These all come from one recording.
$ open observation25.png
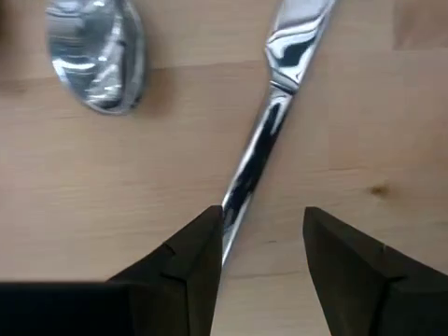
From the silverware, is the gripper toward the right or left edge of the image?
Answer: right
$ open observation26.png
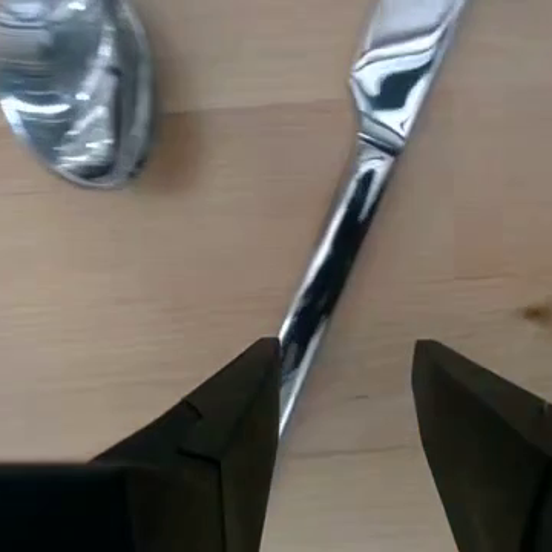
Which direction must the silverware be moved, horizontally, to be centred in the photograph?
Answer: right
